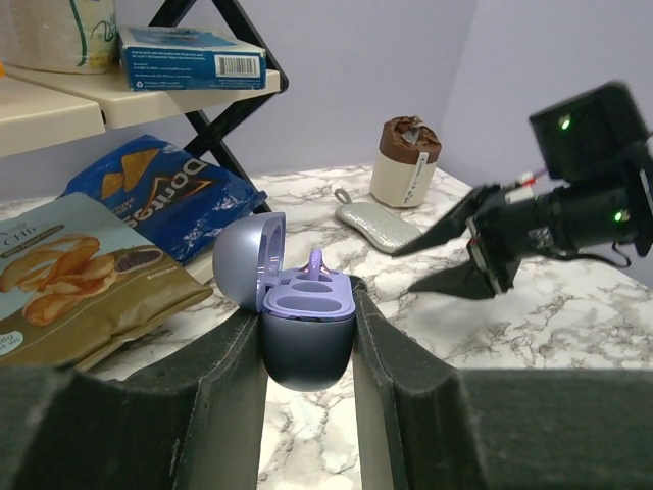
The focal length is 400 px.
Prompt: Find the depth of the surface at [366, 276]. (Unit: cm) No need to be exact.
Response: Roughly 55 centimetres.

Prompt: How far off is the surface at [366, 276] from the surface at [177, 329] in cm? No need to be exact.
Response: Straight line: 25 centimetres.

Prompt: Checking: how far is the surface at [562, 342] from my camera right now in cm? No need to be exact.
Response: The depth is 49 centimetres.

